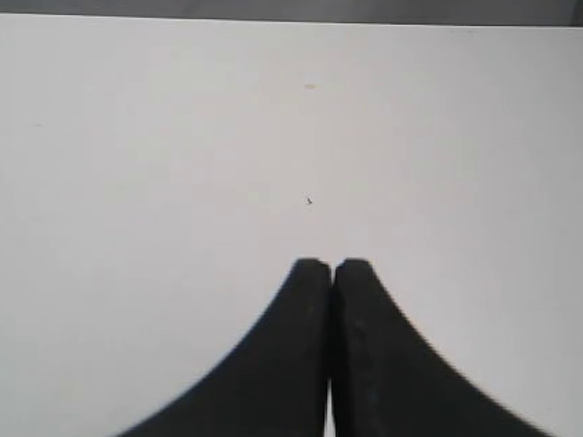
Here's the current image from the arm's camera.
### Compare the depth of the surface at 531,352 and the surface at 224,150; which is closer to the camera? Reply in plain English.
It's the surface at 531,352.

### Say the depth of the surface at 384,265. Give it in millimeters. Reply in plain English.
About 354 mm.

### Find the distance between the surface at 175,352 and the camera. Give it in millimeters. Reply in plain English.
Somewhere near 325 mm.

